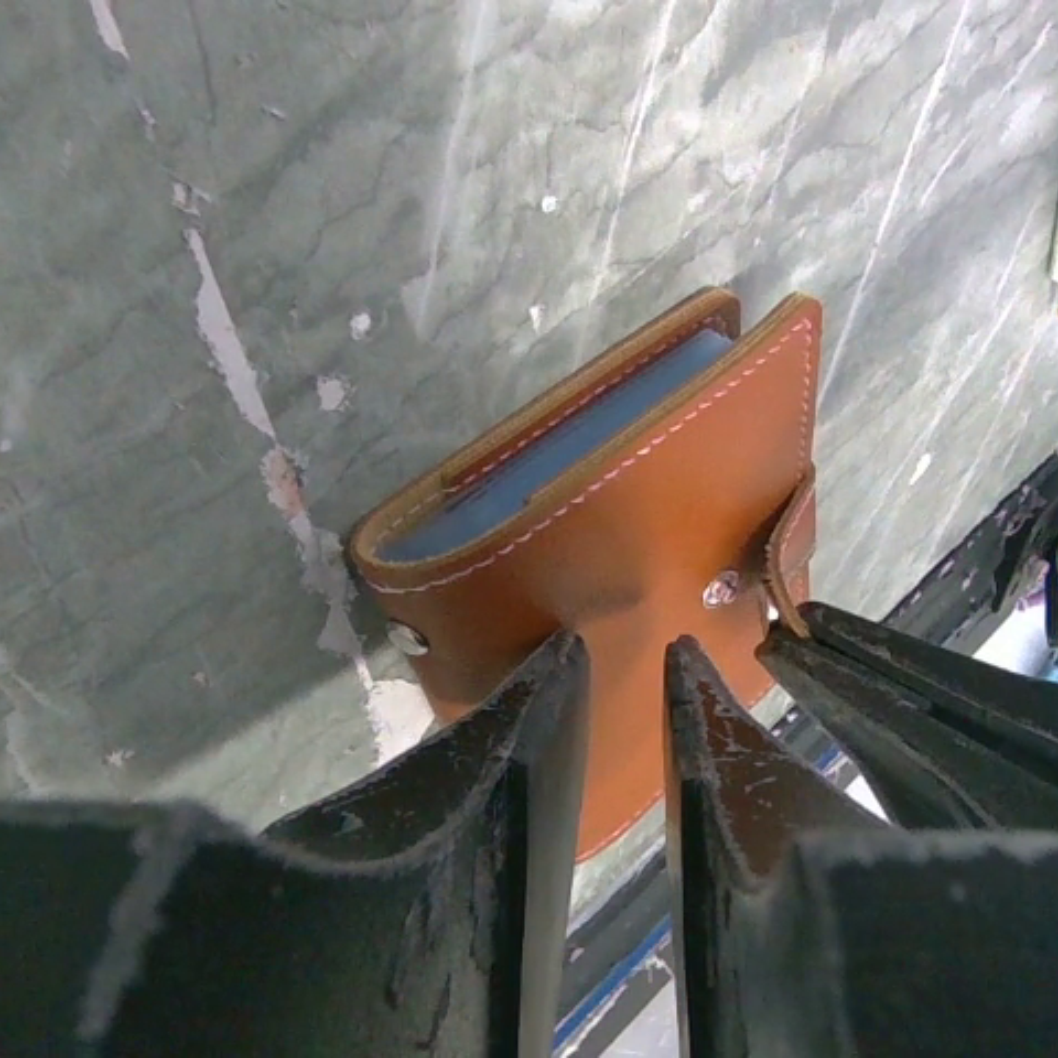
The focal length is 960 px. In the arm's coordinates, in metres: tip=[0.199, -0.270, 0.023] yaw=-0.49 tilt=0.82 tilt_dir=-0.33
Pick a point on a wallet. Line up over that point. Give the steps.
Wallet: pixel (613, 523)
Where the gripper would land: (603, 632)
Error right in the image ≈ 0.002 m
Error up in the image ≈ 0.022 m
Image right, in the arm's axes = (cos(yaw), sin(yaw)) = (cos(-0.49), sin(-0.49)) = (0.882, -0.471)
Image up, in the arm's axes = (-sin(yaw), cos(yaw)) = (0.471, 0.882)
Move = error right × image right + error up × image up = 0.002 × (0.882, -0.471) + 0.022 × (0.471, 0.882) = (0.012, 0.018) m
Goal = tip + move = (0.199, -0.270) + (0.012, 0.018) = (0.211, -0.252) m
Length of the move = √(0.012² + 0.018²) = 0.022 m
Already lined up (within 0.02 m)? 0.022 ≥ 0.02, so no
